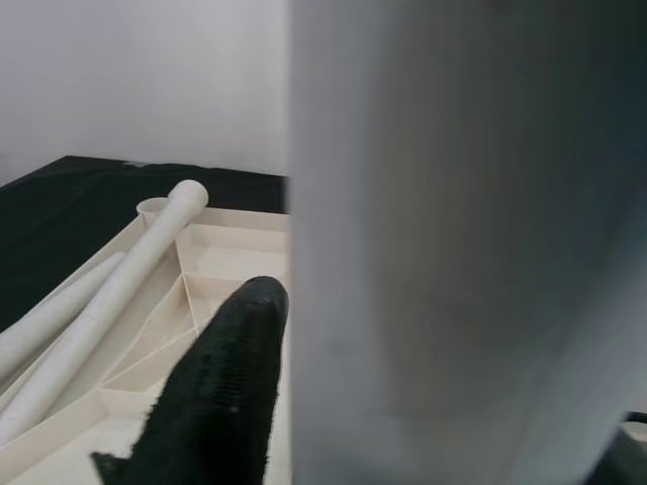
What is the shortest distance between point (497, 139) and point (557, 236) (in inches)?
1.00

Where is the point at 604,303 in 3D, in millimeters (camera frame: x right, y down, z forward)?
(63, 14, 93)

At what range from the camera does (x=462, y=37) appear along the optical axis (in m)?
0.097

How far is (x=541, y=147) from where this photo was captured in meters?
0.088

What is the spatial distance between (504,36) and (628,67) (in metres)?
0.025

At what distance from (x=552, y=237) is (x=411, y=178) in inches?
1.54

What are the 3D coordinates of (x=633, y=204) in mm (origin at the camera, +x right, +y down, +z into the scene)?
(65, -8, 87)

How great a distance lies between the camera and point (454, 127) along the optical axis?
0.333ft

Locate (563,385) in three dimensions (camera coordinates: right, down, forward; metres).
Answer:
(0.053, 0.033, 0.092)

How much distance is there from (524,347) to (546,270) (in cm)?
1.8

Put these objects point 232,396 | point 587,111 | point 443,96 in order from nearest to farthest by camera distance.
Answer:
point 232,396
point 587,111
point 443,96

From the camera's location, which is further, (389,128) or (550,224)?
(389,128)

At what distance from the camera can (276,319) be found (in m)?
0.087

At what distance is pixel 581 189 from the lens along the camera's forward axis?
0.284 ft

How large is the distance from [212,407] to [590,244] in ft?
0.275

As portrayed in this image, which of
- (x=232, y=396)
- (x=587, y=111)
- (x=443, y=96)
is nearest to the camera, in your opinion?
(x=232, y=396)

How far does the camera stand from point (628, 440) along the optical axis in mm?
71

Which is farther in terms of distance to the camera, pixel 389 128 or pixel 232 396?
pixel 389 128

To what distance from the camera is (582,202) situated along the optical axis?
0.285 feet

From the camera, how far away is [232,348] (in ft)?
0.232

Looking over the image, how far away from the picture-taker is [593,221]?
0.088 m

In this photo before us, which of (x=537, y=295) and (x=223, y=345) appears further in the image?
(x=537, y=295)
